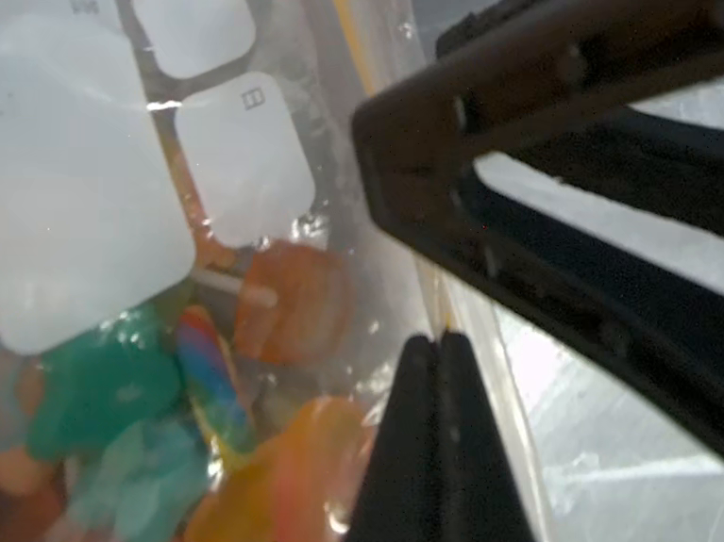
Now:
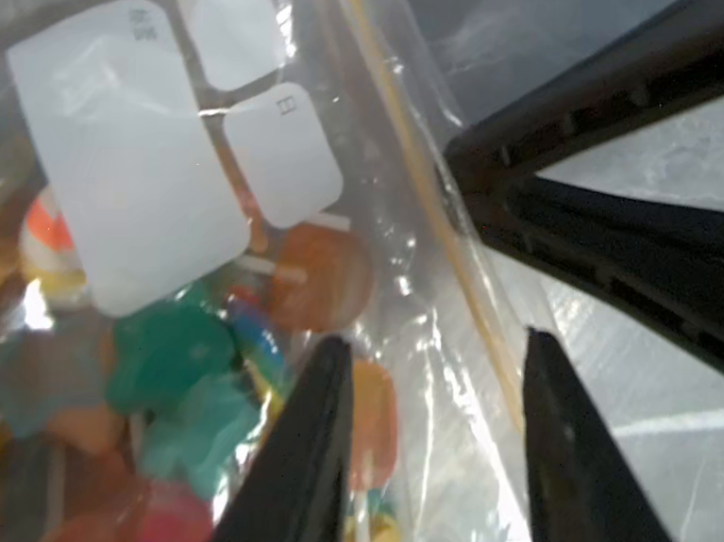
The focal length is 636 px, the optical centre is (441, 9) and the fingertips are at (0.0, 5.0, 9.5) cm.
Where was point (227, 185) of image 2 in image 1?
[173, 194]
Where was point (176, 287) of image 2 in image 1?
[104, 317]
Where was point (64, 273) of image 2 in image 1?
out of view
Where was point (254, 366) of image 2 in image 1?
[199, 408]
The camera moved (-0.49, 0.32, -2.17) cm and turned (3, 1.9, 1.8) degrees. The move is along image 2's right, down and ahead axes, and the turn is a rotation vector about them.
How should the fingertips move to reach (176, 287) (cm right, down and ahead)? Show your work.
In image 1: (104, 317)
Lens distortion: small
With the camera's turn undone = (104, 317) rotated by (-3, -1.9, -1.8) degrees = (77, 377)
Parallax in x = 77 - 176 = -99 px
Pixels from centre = 77 - 441 = -364 px
Depth = (focal length * move right - pixels from centre * move ahead) / parallax = (636 * (-0.49) - (-364) * (-2.17)) / (-99) = (-311.64 - 789.88) / (-99) = -1101.52 / (-99) = 11.1 cm
Right of the camera: about -4.6 cm
Down from the camera: about 4.6 cm
Offset = (right, down, depth) - fingertips = (-4.6, 4.6, 11.1) - (0.0, 5.0, 9.5) = (-4.6, -0.4, 1.6) cm
Would the fingertips close on that exact spot? no
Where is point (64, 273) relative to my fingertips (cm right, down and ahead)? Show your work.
In image 1: out of view, so can't triangulate
Estimated depth: about 11.3 cm
Right of the camera: about -6.7 cm
Down from the camera: about 4.4 cm
Offset = (right, down, depth) - fingertips = (-6.7, 4.4, 11.3) - (0.0, 5.0, 9.5) = (-6.7, -0.6, 1.8) cm
Would the fingertips close on that exact spot? no
